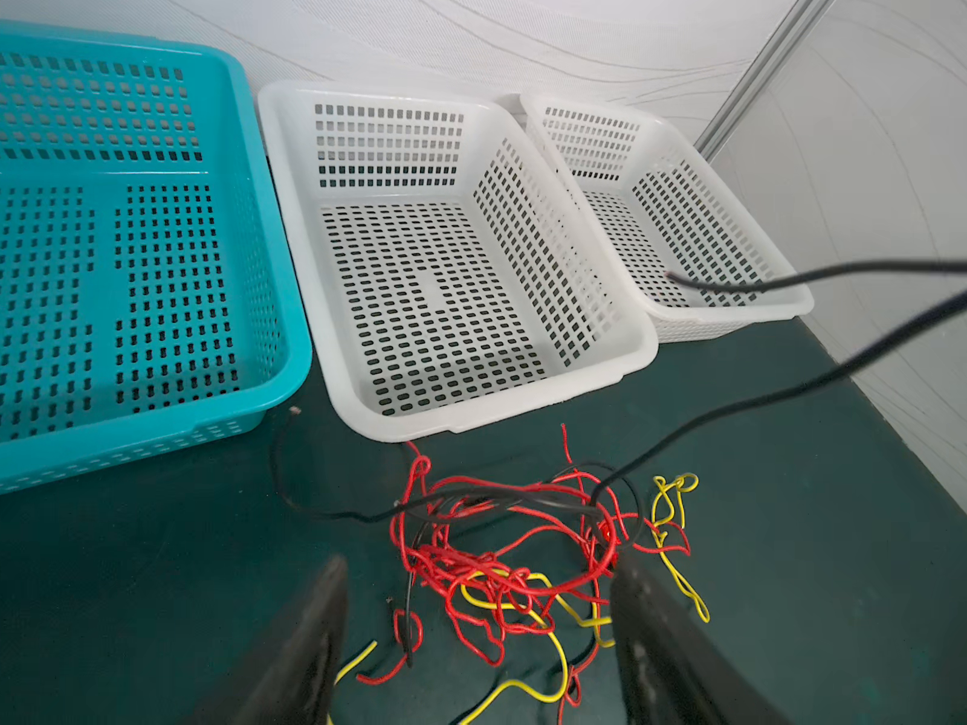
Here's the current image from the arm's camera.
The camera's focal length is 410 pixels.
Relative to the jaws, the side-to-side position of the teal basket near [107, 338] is 28.0 centimeters left.
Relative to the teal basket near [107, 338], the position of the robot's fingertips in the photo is lower.
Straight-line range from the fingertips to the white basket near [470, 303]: 35.3 centimeters.
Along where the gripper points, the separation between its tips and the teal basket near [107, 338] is 22.3 centimeters.
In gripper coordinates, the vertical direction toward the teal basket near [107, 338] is down.
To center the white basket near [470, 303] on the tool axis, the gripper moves 0.3 centimeters left and 6.6 centimeters down.
